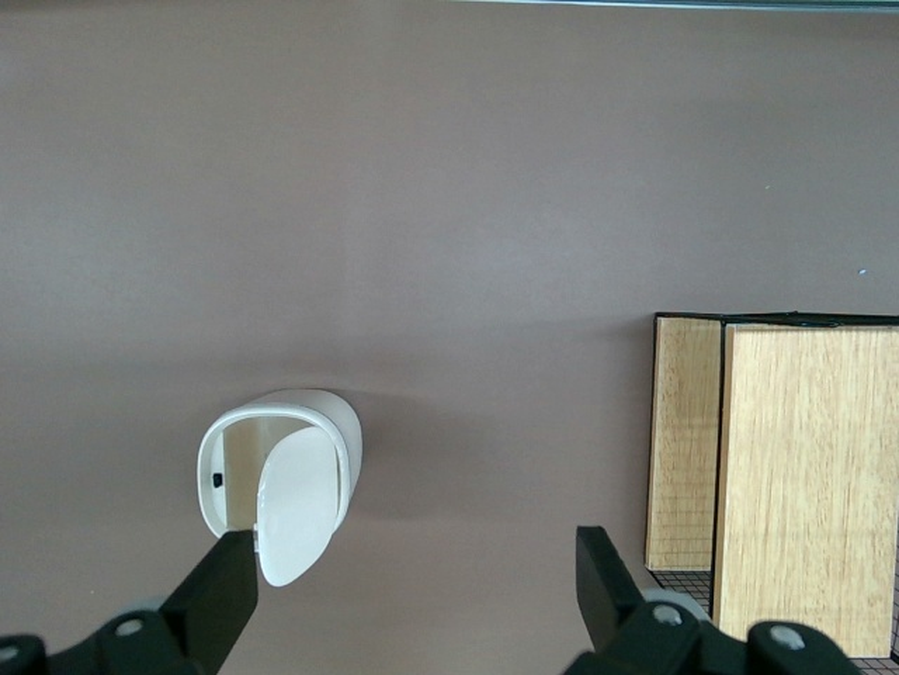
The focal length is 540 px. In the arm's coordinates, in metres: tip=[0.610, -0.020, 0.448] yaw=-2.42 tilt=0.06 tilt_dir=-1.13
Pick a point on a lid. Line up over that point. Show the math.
Lid: pixel (291, 544)
Spot straight below the gripper: (442, 358)
Offset right in the image ≈ -0.116 m
Offset up in the image ≈ -0.119 m
Image right, in the arm's axes = (cos(yaw), sin(yaw)) = (cos(-2.42), sin(-2.42)) = (-0.751, -0.661)
Image up, in the arm's axes = (-sin(yaw), cos(yaw)) = (0.661, -0.751)
Move = offset right × image right + offset up × image up = -0.116 × (-0.751, -0.661) + (-0.119) × (0.661, -0.751) = (0.008, 0.166) m
Goal = tip + move = (0.610, -0.020) + (0.008, 0.166) = (0.618, 0.146) m
Length of the move = √(0.008² + 0.166²) = 0.166 m
Lined up before the move (within 0.02 m)? 0.166 ≥ 0.02, so no
